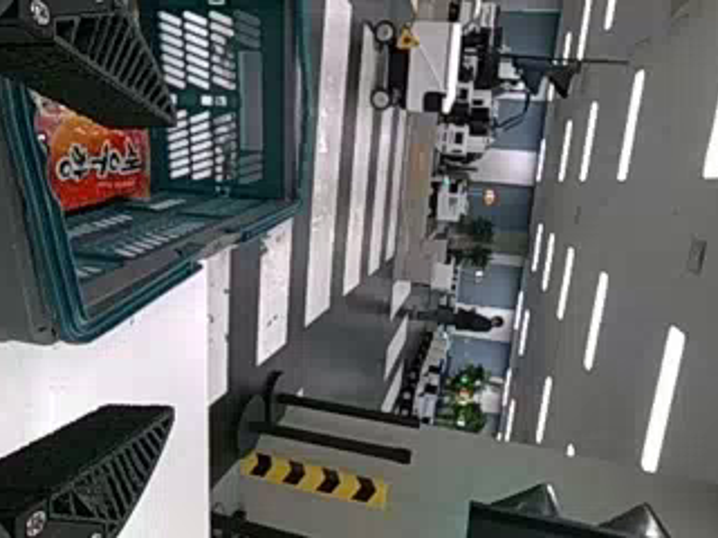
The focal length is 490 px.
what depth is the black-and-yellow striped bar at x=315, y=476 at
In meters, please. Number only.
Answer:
2.52
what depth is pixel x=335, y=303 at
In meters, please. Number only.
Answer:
4.06
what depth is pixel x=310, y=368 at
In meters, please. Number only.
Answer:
3.64
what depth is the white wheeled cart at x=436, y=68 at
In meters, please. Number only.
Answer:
4.07
